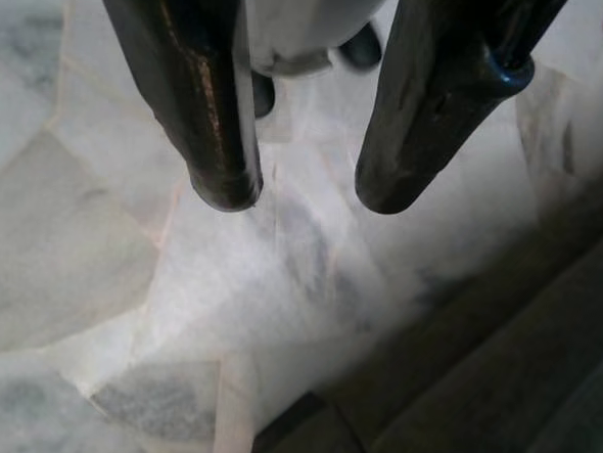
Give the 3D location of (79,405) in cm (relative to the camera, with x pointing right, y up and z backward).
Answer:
(-32.8, -26.4, -59.2)

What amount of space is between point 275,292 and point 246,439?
24.6 centimetres

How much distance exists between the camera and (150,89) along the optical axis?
0.203ft

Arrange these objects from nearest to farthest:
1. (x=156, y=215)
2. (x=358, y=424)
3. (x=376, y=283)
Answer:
(x=358, y=424)
(x=156, y=215)
(x=376, y=283)

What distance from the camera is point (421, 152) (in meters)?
0.07

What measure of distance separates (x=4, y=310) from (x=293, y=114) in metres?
0.50

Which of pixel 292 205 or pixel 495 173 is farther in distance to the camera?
pixel 495 173

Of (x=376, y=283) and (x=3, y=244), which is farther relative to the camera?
(x=376, y=283)

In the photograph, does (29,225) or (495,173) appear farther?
(495,173)

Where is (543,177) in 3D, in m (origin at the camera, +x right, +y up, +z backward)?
(0.482, 0.098, -0.789)

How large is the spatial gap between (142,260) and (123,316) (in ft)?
0.29

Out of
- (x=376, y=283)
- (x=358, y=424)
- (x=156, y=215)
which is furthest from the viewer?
(x=376, y=283)

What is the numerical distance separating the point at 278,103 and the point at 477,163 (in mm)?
397

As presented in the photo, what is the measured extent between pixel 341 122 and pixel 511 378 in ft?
1.41

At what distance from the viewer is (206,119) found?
0.06m

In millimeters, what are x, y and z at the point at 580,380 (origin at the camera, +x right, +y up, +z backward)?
(245, -136, -347)

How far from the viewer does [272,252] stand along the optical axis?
2.090 ft

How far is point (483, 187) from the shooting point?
76.1 centimetres

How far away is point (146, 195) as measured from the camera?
0.59 m

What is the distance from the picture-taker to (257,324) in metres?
0.64

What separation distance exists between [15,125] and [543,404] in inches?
27.07

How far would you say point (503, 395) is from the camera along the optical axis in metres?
0.37

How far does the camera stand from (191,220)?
0.60 metres
